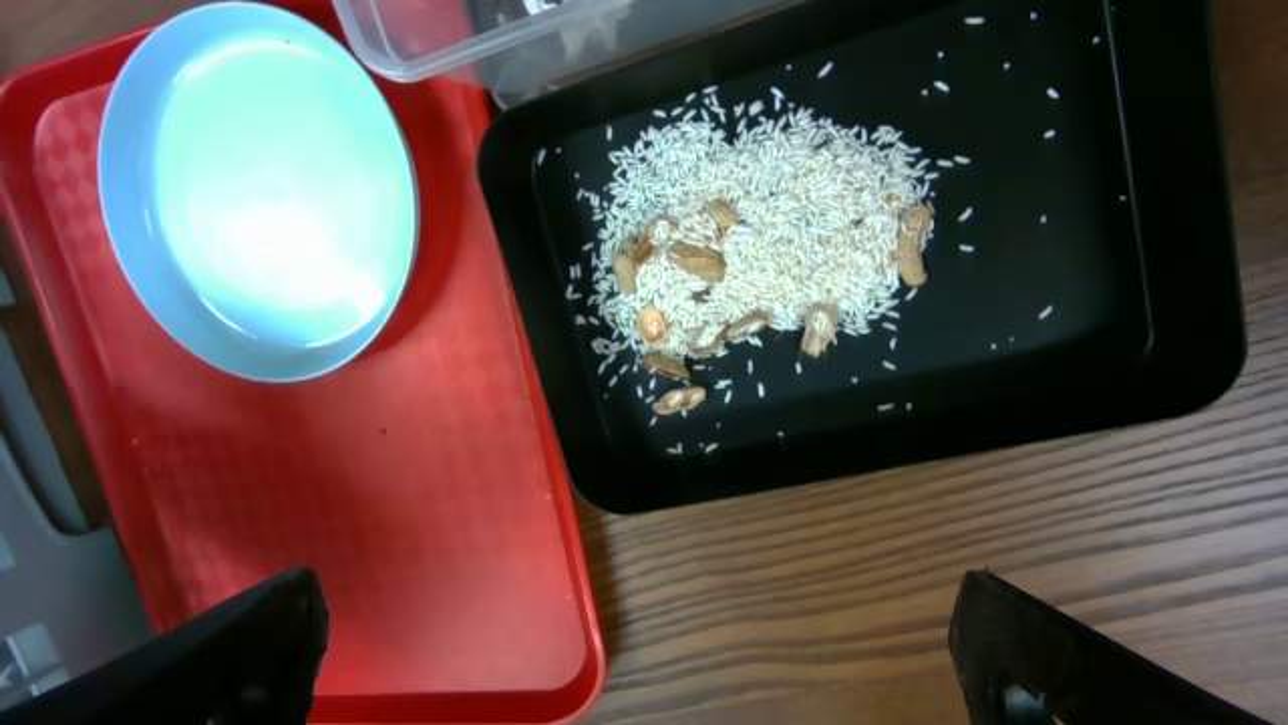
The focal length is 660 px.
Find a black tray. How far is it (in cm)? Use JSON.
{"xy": [1130, 359], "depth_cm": 27.9}
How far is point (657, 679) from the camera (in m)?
0.364
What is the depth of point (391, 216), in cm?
32.8
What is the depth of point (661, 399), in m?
0.325
